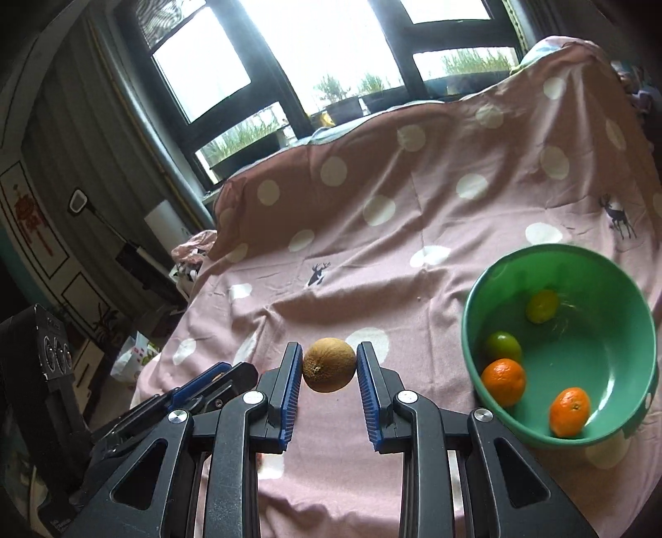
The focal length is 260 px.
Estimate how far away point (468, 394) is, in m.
0.179
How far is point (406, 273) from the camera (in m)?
0.325
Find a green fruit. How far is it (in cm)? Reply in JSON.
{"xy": [502, 344], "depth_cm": 19.7}
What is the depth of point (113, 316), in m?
1.601
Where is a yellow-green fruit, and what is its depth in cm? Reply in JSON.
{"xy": [543, 305], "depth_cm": 20.0}
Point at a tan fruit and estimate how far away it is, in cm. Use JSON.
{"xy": [329, 361], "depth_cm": 11.2}
